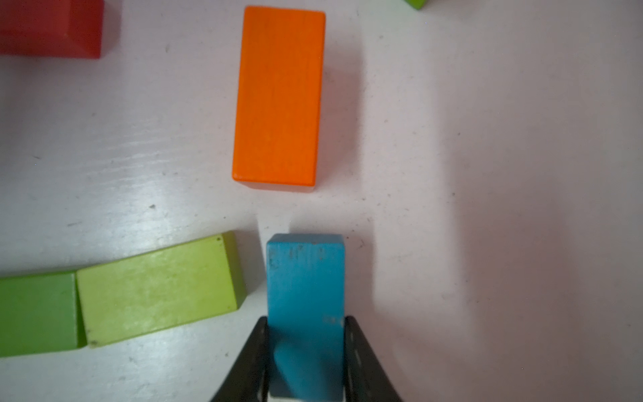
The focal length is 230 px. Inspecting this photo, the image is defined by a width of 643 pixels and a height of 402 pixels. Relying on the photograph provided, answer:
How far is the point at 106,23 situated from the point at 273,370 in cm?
16.5

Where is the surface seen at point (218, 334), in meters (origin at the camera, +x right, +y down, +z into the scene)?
(-0.043, 0.058, 0.104)

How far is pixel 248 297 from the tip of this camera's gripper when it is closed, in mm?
32

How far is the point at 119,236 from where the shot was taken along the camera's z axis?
0.341 feet

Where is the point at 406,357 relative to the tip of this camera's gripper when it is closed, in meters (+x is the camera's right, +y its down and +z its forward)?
(0.044, 0.018, 0.010)

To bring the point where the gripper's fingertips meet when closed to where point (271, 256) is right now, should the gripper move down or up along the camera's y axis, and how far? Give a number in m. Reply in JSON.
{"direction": "up", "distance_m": 0.031}

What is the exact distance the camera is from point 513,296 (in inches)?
4.25

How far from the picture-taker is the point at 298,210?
0.107 meters

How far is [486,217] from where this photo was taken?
4.30 inches

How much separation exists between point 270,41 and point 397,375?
0.142m

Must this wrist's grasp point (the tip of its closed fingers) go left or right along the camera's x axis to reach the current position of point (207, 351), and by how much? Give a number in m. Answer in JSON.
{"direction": "left", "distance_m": 0.048}

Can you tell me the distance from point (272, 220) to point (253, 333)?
44mm

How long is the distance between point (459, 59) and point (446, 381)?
0.146 meters

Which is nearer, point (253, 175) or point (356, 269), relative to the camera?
point (253, 175)

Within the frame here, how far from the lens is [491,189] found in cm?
11.0

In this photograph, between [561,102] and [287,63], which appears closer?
[287,63]

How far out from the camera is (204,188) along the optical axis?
10.6cm

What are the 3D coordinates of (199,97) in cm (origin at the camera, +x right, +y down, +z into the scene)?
(-5.3, -4.6, 10.8)

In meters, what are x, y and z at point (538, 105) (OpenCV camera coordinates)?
(0.114, -0.045, 0.113)

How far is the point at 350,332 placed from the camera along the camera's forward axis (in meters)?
0.082

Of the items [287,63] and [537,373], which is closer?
[287,63]

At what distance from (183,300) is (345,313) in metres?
0.070

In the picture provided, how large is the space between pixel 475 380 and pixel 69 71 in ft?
0.775

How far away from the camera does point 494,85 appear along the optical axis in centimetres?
11.3

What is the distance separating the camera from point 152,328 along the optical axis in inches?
3.54
